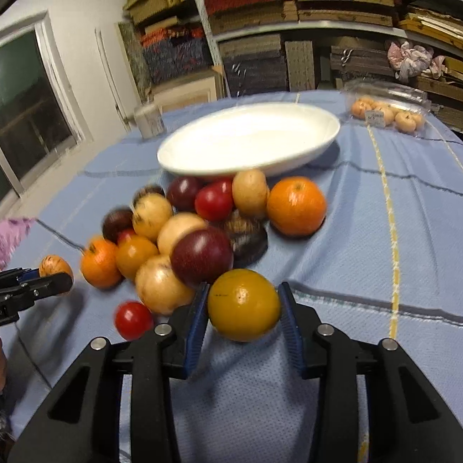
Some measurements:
The displacement taking the dark red plum at (201, 256) to the empty white oval dish at (246, 138), expressed in the camera's left/right, up/down and forward/back, is 30 millimetres right, 164 millimetres up and 199 millimetres forward.
Judged by distance to the camera, the round yellow-orange fruit at (243, 311) versus the empty white oval dish at (246, 138) is closer.
